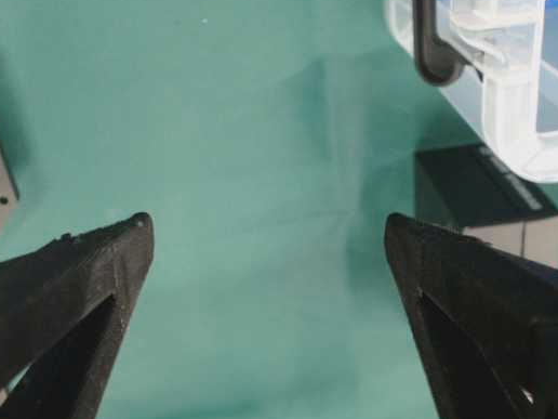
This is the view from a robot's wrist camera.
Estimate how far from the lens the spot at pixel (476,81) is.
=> about 26.9 cm
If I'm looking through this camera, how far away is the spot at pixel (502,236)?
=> about 35.4 cm
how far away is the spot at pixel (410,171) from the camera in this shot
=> about 42.4 cm
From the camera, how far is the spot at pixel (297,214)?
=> about 42.9 cm
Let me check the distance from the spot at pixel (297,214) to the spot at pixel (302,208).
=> about 0.5 cm
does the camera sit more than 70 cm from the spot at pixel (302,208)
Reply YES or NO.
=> NO
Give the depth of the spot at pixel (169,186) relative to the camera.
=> about 40.7 cm
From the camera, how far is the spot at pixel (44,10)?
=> about 34.5 cm
